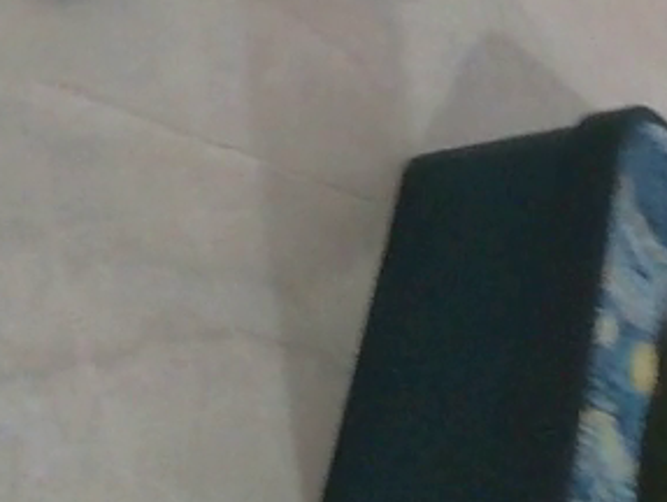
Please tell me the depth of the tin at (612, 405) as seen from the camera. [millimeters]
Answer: 199
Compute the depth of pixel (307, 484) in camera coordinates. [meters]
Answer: 0.239
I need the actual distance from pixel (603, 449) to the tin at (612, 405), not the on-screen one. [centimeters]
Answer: 1.0
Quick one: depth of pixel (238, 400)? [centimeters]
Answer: 22.7
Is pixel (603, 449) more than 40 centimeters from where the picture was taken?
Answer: no
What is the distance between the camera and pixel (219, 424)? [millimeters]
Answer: 223
